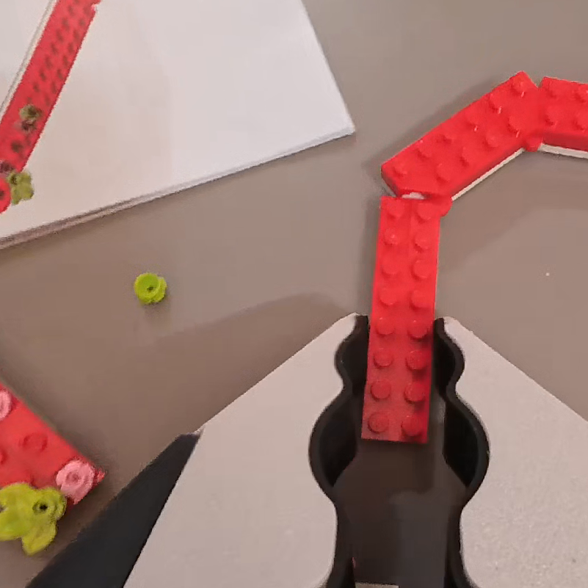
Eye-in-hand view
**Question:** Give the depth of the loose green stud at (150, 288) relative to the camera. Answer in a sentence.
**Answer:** The loose green stud at (150, 288) sits about 0.164 m away.

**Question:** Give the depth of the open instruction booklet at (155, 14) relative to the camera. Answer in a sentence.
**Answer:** The open instruction booklet at (155, 14) sits about 0.195 m away.

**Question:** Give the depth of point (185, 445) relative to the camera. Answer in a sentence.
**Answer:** Point (185, 445) sits about 0.096 m away.

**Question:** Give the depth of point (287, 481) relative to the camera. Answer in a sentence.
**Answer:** Point (287, 481) sits about 0.085 m away.

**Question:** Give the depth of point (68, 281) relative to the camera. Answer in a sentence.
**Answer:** Point (68, 281) sits about 0.171 m away.

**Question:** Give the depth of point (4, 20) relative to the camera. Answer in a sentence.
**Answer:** Point (4, 20) sits about 0.200 m away.

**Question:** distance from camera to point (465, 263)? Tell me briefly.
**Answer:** Estimated at 0.157 m.

